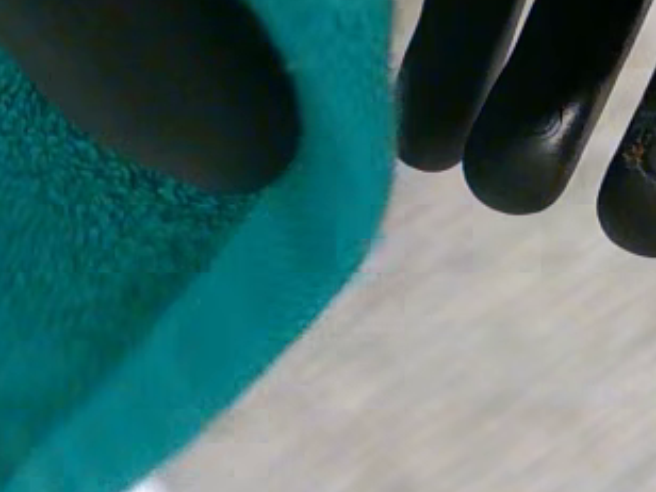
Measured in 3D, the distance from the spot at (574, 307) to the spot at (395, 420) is 151 mm.
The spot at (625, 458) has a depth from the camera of 571 mm.
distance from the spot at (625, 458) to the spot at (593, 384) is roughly 56 mm
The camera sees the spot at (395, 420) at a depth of 606 mm.
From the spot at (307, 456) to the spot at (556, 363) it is 193 mm.
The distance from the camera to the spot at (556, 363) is 583 mm.
